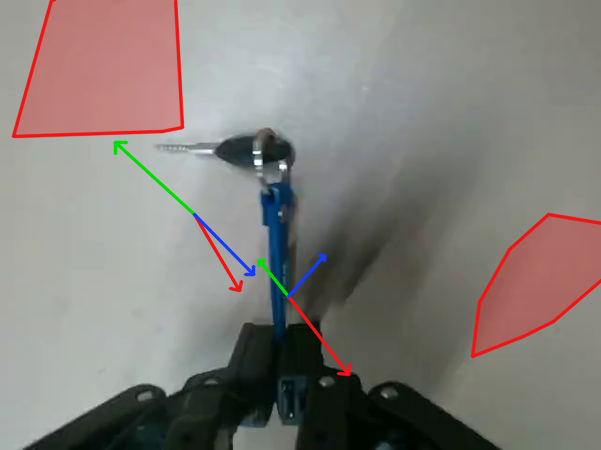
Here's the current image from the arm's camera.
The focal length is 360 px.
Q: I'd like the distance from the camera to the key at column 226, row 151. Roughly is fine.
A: 0.16 m
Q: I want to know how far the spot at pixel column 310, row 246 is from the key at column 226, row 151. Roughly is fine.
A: 0.06 m
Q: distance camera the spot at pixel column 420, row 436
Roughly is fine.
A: 0.08 m
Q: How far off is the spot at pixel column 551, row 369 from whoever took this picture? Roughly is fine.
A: 0.20 m
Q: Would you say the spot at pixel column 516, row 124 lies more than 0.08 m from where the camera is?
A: yes
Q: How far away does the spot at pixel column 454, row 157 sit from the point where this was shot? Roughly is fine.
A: 0.18 m
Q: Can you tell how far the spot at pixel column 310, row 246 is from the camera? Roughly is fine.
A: 0.18 m
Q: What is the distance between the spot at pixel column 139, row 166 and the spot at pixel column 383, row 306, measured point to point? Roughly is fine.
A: 0.14 m
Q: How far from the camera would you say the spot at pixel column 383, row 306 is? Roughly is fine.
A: 0.19 m
